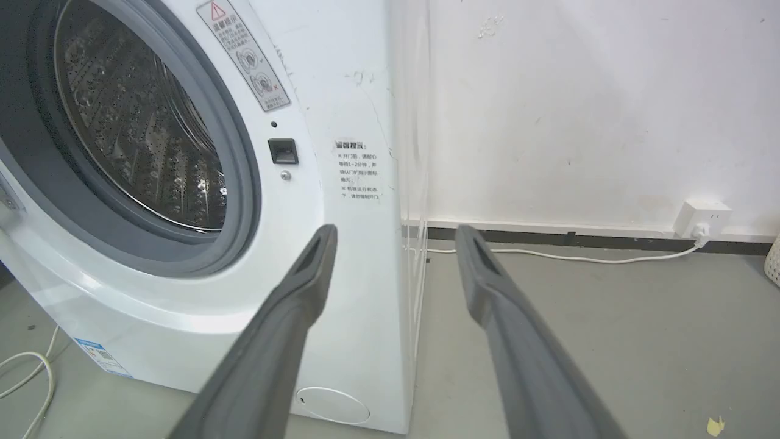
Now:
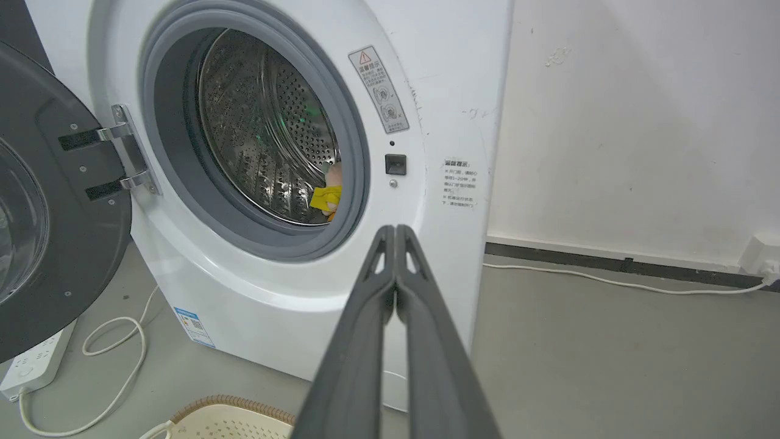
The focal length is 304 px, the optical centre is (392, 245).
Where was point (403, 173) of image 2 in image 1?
[295, 161]
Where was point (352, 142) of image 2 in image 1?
[224, 125]
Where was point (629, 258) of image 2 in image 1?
[571, 232]
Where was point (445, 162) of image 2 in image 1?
[336, 144]
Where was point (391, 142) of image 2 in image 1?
[273, 123]
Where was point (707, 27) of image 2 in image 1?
out of view
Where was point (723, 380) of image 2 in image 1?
[667, 346]
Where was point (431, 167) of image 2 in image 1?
[320, 152]
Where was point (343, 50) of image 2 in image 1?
[189, 3]
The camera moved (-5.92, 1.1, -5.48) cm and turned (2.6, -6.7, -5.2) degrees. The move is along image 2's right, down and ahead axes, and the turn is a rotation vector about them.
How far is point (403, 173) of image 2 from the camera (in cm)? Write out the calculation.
In image 1: (295, 161)
Lens distortion: small
Corrected for the turn = (295, 161) rotated by (-2.6, 6.7, 5.2) degrees = (341, 171)
Parallax in x = 341 - 403 = -62 px
Pixels from centre = 341 - 392 = -51 px
Depth = (focal length * move right - pixels from centre * move ahead) / parallax = (304 * (-5.92) - (-51) * (-5.48)) / (-62) = (-1799.68 - 279.48) / (-62) = -2079.16 / (-62) = 33.5 cm
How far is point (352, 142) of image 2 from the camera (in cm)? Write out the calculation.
In image 1: (224, 125)
Lens distortion: small
Corrected for the turn = (224, 125) rotated by (-2.6, 6.7, 5.2) degrees = (280, 134)
Parallax in x = 280 - 352 = -72 px
Pixels from centre = 280 - 392 = -112 px
Depth = (focal length * move right - pixels from centre * move ahead) / parallax = (304 * (-5.92) - (-112) * (-5.48)) / (-72) = (-1799.68 - 613.76) / (-72) = -2413.44 / (-72) = 33.5 cm
